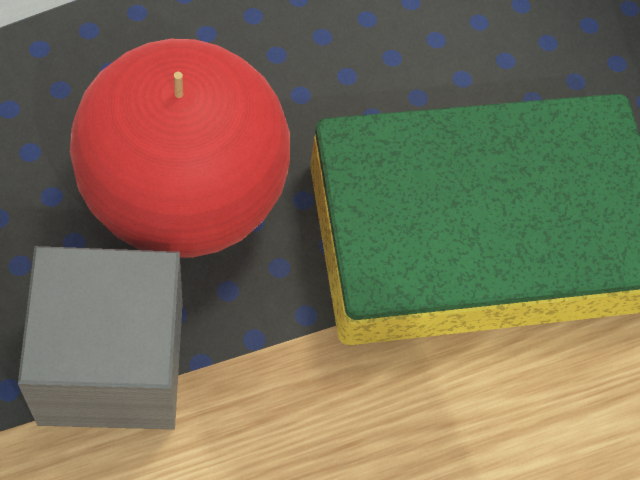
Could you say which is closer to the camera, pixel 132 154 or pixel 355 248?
pixel 132 154

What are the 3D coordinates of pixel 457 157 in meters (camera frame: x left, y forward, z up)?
(-0.045, 0.384, 0.027)

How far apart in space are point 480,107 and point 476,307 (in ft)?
0.23

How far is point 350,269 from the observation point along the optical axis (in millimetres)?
363

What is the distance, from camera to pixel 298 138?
417mm

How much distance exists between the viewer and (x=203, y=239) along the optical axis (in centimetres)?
35.7

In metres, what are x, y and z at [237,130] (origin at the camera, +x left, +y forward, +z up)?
(0.025, 0.347, 0.033)

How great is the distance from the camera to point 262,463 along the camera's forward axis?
36.4cm

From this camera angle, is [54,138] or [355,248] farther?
[54,138]

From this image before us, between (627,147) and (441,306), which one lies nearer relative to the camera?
(441,306)

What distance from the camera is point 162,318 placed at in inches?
13.26

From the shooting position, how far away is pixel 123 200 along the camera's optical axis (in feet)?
1.14

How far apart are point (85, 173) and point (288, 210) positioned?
7.9cm

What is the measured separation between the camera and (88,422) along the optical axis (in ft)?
1.18

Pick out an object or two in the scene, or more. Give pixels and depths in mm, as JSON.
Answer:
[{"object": "block", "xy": [102, 338], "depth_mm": 333}]

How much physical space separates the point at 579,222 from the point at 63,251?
0.535 ft

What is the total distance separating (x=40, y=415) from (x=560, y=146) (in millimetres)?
188

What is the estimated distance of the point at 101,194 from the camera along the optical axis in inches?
13.85
